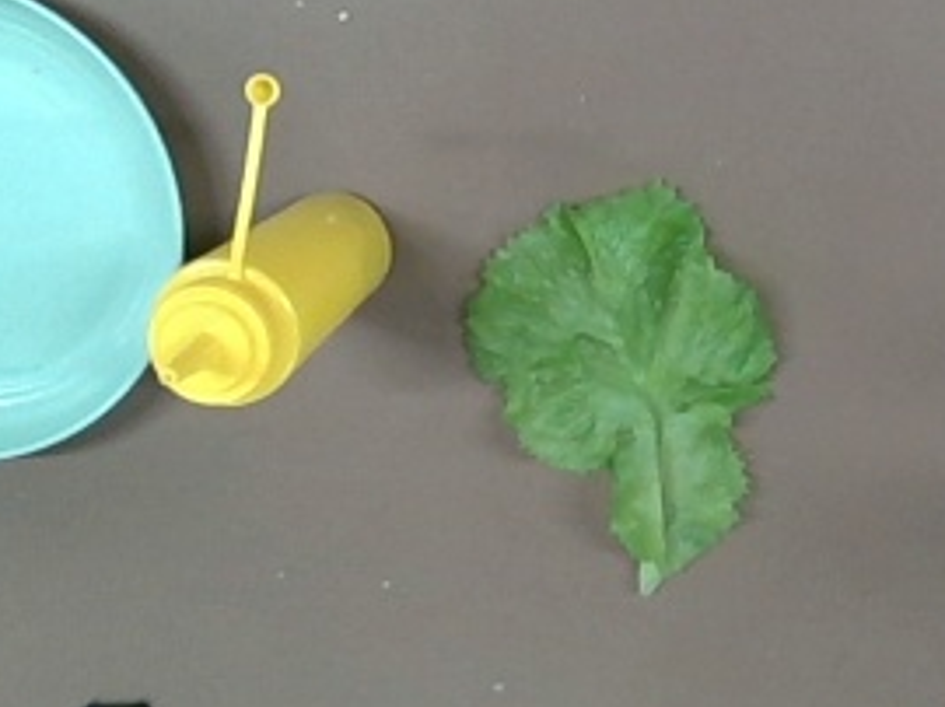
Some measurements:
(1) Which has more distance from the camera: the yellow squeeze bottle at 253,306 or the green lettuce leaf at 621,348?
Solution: The green lettuce leaf
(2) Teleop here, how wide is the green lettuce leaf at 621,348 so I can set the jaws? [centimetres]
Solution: 11.0 cm
